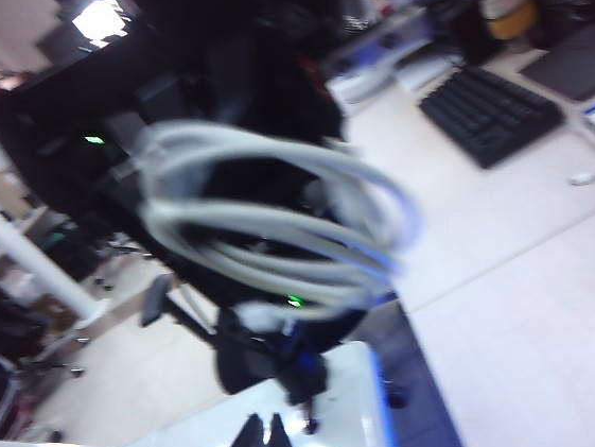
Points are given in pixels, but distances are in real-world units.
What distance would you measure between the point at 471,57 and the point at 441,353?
0.796 meters

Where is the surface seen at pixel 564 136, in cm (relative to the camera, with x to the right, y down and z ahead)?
(37.9, -12.3, 67.7)

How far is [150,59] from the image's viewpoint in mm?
343

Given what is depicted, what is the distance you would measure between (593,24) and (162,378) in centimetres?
234.0

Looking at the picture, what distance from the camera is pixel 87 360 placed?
10.668 ft

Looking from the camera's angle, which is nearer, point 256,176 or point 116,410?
point 256,176

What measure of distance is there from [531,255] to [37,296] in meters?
3.523

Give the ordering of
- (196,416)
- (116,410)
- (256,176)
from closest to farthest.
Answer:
(256,176), (196,416), (116,410)

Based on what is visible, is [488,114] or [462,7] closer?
[488,114]

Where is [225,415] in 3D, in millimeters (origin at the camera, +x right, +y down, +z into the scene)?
(-95, 254, 639)

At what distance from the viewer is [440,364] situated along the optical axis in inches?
19.62

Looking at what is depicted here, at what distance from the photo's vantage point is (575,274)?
0.486m

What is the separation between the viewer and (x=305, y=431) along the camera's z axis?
20.98 inches

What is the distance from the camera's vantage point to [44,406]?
10.171ft

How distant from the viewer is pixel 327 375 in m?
0.583

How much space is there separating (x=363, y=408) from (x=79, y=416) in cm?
267.9

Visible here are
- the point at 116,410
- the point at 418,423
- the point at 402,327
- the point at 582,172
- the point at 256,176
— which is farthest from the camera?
the point at 116,410

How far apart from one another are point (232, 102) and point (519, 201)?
0.549 m

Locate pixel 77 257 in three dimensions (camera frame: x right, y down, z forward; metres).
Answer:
(-1.719, 0.267, 3.860)

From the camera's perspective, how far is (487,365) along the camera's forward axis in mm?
465

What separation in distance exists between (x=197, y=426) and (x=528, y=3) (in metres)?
0.967

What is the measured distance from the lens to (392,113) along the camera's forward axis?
1143 millimetres

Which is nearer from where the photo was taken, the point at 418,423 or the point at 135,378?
the point at 418,423
